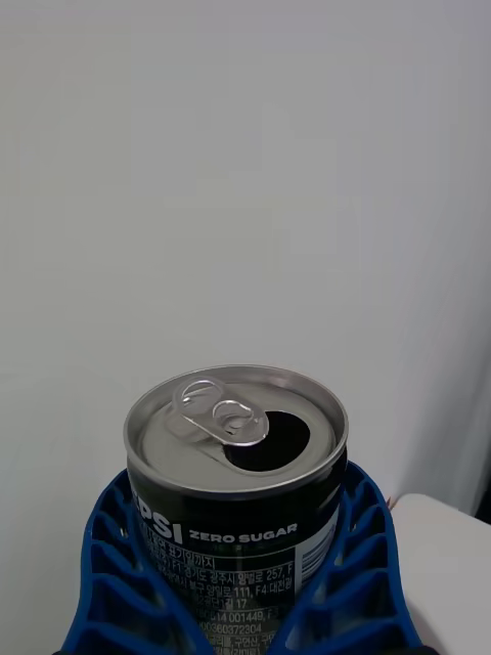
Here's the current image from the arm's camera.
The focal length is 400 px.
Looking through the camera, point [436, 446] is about 74 cm away.
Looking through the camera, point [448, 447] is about 80 cm away.
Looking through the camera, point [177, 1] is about 21 cm away.
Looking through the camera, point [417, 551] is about 62 cm away.
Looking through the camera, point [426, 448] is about 71 cm away.
